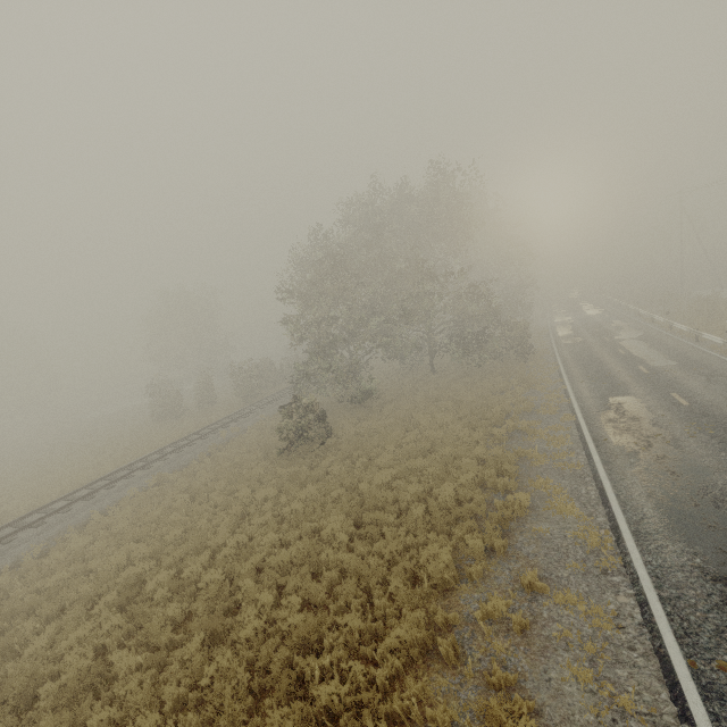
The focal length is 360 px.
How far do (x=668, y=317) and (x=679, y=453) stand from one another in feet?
94.6

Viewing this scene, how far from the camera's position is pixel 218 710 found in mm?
6738

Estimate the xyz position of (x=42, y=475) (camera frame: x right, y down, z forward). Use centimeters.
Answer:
(-2243, 782, 2541)

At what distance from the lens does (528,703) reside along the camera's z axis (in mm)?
5512

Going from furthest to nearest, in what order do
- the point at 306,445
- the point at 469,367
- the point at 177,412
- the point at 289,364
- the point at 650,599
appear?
the point at 289,364 > the point at 177,412 > the point at 469,367 > the point at 306,445 > the point at 650,599

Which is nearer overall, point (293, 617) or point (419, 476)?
point (293, 617)

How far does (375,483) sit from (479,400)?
8955mm

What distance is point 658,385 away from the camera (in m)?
16.6

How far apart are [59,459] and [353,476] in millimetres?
27526

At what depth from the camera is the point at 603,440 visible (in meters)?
12.9

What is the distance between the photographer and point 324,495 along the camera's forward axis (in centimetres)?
1390

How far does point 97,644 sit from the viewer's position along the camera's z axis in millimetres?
8727

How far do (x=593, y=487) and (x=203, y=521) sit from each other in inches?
509

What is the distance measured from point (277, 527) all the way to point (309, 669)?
5.72 m

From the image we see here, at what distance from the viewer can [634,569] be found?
7473 millimetres

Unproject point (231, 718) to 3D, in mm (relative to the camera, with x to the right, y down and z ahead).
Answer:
(-2322, 6229, 6379)

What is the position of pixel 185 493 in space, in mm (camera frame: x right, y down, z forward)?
(-7970, 5831, 16297)

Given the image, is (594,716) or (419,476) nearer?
(594,716)

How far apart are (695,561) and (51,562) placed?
1975cm

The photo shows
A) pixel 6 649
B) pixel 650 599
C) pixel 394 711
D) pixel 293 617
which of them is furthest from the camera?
pixel 6 649

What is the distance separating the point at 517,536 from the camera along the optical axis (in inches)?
368

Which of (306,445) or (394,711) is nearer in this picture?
(394,711)
